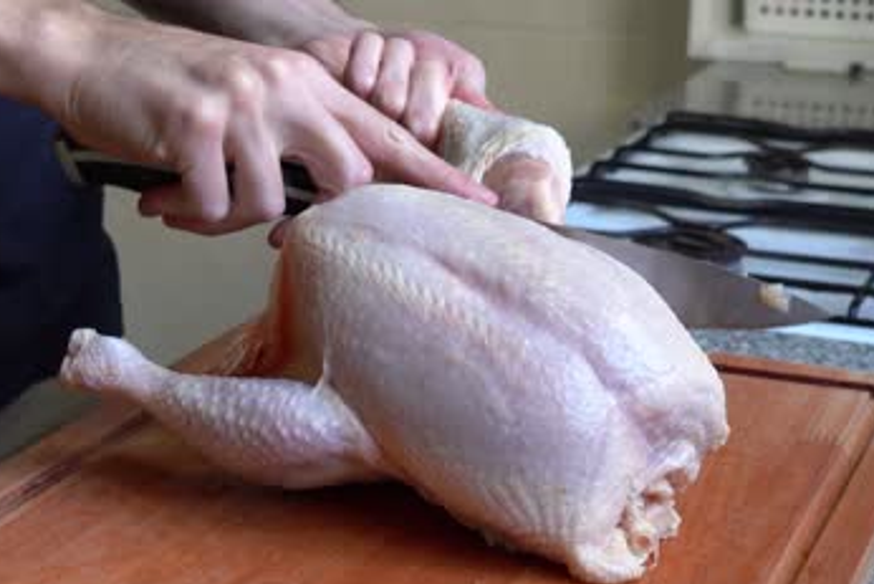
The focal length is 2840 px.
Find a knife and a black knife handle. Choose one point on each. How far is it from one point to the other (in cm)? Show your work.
Knife: pixel (663, 271), depth ~ 118.5 cm
Black knife handle: pixel (157, 175), depth ~ 114.2 cm
Offset in the image plane ~ 21.0 cm
Depth offset = 118.5 - 114.2 = 4.3 cm
Distance = sqrt(offset in the image plane**2 + depth offset**2) = sqrt(21.0**2 + 4.3**2) = 21.4 cm
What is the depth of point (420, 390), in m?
1.08
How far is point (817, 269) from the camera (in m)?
1.39
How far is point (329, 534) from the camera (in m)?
1.11
